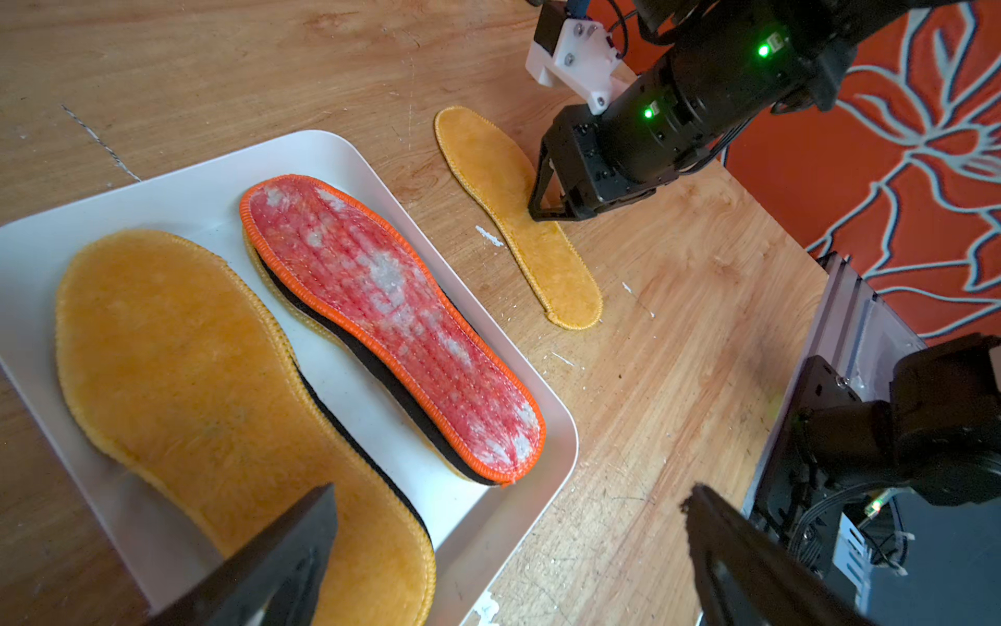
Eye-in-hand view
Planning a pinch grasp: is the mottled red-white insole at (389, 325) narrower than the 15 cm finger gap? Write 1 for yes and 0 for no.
1
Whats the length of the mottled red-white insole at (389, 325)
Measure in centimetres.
23.7 cm
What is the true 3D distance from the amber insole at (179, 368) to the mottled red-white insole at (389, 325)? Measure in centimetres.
9.7 cm
